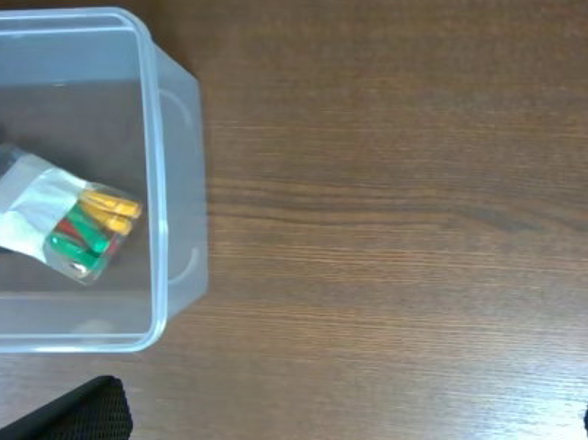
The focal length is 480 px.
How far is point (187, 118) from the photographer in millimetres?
337

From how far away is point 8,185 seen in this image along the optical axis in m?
0.355

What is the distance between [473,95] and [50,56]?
0.280 m

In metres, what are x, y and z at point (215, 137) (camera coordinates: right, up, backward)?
(-0.057, 0.061, -0.360)

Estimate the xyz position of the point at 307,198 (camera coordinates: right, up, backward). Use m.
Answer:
(0.011, 0.015, -0.349)

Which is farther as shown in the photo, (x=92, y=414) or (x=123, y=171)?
(x=123, y=171)

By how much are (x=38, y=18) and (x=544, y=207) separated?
0.331m

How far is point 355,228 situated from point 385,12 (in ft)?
0.508

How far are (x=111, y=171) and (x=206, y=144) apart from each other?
77mm

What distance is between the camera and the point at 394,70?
332 millimetres

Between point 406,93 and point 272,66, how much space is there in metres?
0.099

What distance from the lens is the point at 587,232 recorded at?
31.1 cm

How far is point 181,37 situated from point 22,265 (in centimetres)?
21.8

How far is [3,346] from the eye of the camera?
1.027ft

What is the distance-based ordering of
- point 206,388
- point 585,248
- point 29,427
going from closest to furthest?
point 29,427
point 585,248
point 206,388

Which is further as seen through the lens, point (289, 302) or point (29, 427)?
point (289, 302)

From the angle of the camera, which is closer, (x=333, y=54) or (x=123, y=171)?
(x=333, y=54)

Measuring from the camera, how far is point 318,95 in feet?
1.127

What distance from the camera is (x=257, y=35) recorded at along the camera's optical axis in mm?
350

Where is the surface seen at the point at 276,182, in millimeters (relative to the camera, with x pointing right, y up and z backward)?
(-12, 27, -353)

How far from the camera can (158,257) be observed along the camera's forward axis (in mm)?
265

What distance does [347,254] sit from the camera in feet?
1.131

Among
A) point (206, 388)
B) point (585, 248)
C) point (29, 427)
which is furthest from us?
point (206, 388)
